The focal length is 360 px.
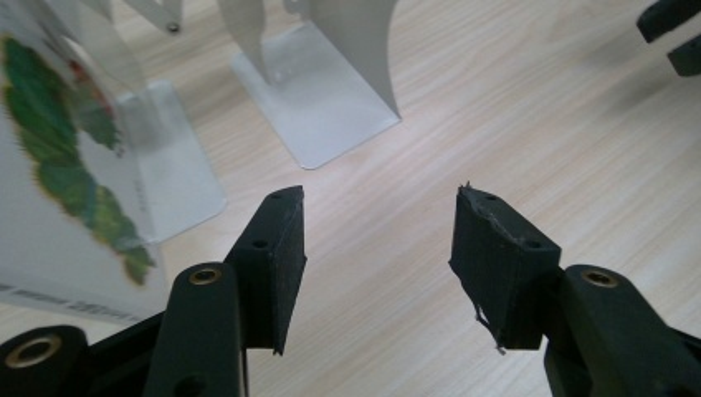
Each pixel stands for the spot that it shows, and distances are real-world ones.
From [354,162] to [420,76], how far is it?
0.325ft

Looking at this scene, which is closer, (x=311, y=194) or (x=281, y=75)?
(x=311, y=194)

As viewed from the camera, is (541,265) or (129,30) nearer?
(541,265)

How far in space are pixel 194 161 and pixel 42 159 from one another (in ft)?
0.358

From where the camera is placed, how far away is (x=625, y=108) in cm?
27.9

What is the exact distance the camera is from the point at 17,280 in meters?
0.118

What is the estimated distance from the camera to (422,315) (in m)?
0.210

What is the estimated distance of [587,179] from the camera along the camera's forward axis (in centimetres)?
25.0

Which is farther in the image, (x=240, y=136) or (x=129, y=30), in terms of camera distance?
(x=129, y=30)

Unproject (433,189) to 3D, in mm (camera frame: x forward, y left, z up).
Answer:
(248, -59, 6)

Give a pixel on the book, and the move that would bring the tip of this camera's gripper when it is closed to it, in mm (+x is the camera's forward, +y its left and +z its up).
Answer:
(57, 166), offset (48, 142, 21)

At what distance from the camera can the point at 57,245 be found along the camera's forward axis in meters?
0.140

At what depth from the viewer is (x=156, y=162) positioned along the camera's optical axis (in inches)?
10.16

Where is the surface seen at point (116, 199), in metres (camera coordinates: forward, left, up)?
(0.202, 0.132, -0.001)

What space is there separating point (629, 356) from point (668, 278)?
231 millimetres

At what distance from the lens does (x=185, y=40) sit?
0.316 meters

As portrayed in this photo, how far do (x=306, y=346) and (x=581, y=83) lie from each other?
0.292m

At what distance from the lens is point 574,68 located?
29.8 cm
